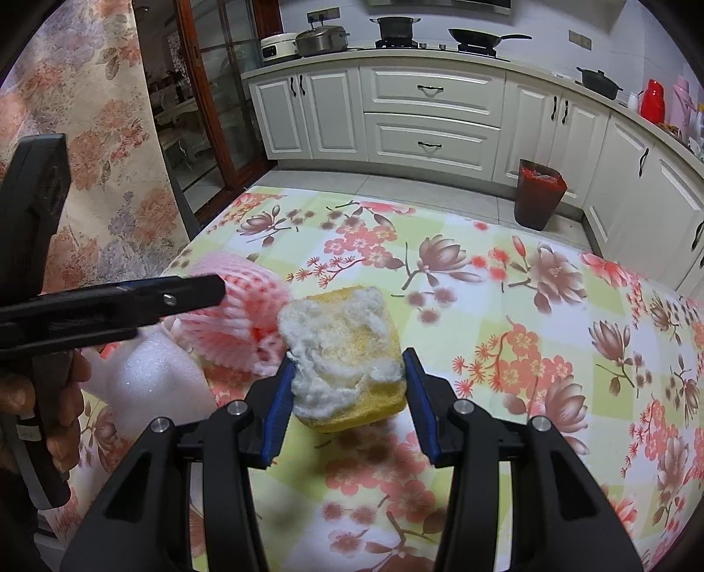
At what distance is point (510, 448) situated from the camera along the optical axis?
60 mm

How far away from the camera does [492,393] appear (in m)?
0.158

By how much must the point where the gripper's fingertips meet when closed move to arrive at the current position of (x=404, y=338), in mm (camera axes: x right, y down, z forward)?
(39, 0, 66)

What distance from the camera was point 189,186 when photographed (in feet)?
6.456

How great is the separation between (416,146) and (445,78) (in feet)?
1.429

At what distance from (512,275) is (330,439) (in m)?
0.208

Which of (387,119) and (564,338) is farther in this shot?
(387,119)

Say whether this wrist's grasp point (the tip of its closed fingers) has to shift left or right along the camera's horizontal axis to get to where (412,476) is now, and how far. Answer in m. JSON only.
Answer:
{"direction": "right", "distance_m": 0.036}

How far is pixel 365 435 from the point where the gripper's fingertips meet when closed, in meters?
0.061

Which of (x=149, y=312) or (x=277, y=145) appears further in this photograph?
(x=277, y=145)

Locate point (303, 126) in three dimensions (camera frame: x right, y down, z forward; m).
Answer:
(-0.288, -1.006, 1.442)

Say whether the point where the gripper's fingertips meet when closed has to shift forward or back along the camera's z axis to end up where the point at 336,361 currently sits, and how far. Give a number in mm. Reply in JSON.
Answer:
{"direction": "back", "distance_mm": 18}

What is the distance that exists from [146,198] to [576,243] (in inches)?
68.75

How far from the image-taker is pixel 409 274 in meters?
0.235

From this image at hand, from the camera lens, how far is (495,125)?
101.6cm

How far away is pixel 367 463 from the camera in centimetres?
14.1

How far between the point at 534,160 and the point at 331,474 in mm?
1530

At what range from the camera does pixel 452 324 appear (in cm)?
19.7

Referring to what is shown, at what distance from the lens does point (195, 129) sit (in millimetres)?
2020

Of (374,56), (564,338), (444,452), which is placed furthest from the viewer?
(374,56)

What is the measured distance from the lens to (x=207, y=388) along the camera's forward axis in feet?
0.525

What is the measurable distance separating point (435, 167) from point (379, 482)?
1.518 meters

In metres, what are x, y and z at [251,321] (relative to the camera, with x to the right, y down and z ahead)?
(-0.063, 0.020, 0.163)

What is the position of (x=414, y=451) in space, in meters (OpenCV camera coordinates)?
(0.039, 0.100, 0.142)

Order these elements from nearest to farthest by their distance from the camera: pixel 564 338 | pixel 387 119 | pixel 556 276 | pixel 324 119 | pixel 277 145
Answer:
pixel 564 338 < pixel 556 276 < pixel 387 119 < pixel 324 119 < pixel 277 145

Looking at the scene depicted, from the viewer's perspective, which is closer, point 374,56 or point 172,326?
point 172,326

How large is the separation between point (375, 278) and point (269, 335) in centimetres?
10.6
